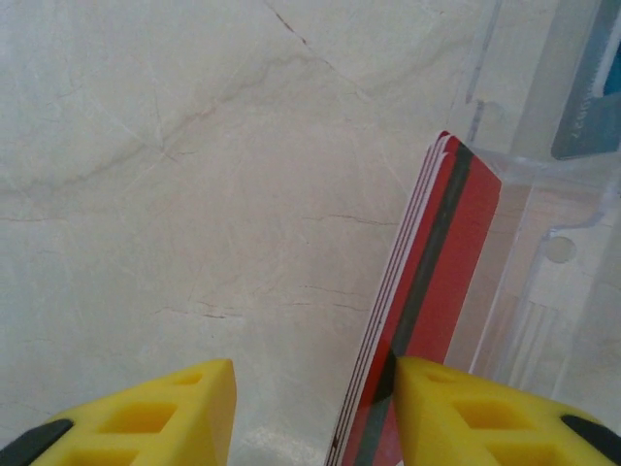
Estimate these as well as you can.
[request] Want the red credit cards near (428, 291) farther from the image centre? Push it from which side, right or left?
[reply] left
[request] Reading the photo row by row from the bottom, which of the blue card near (592, 87) or the red credit cards near (428, 291) would you reach first?
[reply] the red credit cards
[request] From the camera's view, which side of the blue card near (592, 87) faces away from the red credit cards near (428, 291), left or right, so a sideways reach there won't hit the red credit cards near (428, 291)?
[reply] right
